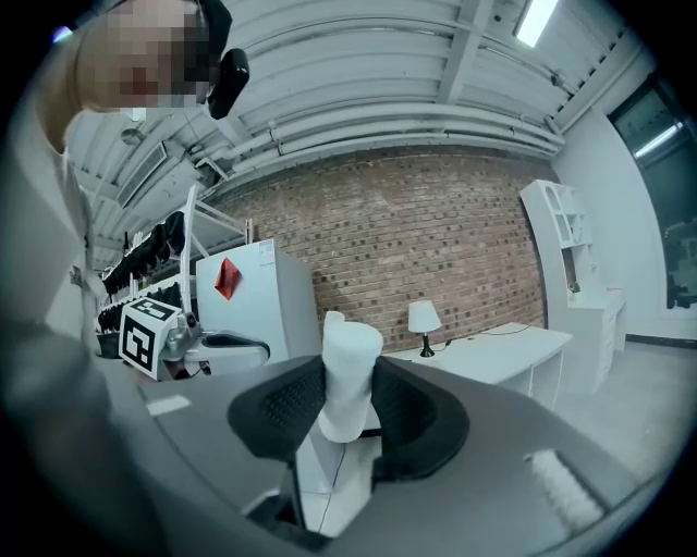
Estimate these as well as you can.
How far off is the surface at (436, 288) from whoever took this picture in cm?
About 116.4 cm.
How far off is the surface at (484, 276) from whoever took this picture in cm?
About 112.3 cm.
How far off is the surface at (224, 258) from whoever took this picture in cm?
About 67.9 cm.
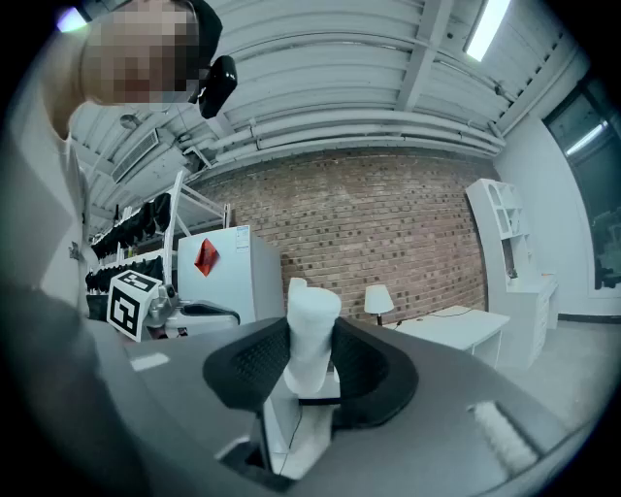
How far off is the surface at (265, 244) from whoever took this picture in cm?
About 90.6 cm.
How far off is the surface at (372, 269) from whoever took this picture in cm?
About 118.2 cm.
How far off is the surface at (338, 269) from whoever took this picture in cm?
About 121.3 cm.
